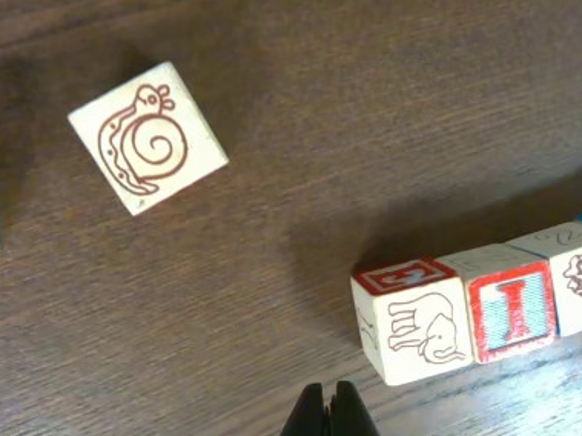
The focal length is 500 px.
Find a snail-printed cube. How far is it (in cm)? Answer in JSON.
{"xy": [143, 129], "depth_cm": 13.0}
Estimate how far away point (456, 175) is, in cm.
18.4
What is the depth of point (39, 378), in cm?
16.3
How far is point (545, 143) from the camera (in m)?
0.189
